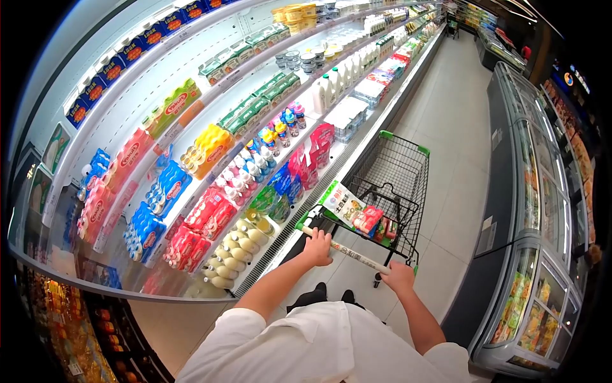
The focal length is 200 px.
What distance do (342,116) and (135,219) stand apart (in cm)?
152.2

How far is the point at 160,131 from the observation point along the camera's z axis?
0.470m

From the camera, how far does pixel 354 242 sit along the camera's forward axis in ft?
5.995

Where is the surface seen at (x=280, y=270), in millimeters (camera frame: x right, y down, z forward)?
(-70, 188, 499)

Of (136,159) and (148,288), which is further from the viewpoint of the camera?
(148,288)

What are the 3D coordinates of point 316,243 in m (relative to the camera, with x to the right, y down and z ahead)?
(0.034, 0.162, 0.719)

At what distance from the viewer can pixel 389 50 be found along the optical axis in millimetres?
1664

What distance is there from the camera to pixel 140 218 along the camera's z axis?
24.31 inches

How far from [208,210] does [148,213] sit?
34.9 centimetres

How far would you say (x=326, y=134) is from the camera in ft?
4.889

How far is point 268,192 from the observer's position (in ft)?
4.245

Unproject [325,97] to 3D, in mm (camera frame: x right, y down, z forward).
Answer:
(124, -684, 1190)

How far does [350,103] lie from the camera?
1.503 meters

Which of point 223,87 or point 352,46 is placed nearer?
point 223,87

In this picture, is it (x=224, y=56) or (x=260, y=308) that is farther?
(x=224, y=56)

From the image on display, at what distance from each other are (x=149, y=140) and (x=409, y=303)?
3.226 feet

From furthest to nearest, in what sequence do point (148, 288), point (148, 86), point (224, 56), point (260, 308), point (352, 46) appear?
point (352, 46) > point (148, 288) > point (148, 86) > point (224, 56) > point (260, 308)

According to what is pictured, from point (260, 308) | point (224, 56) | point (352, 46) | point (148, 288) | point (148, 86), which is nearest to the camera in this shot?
point (260, 308)

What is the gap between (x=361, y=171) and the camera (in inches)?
61.48

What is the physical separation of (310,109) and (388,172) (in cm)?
75.5

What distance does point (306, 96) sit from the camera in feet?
3.786

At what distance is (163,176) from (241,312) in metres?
0.698

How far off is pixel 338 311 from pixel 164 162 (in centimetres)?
98.3
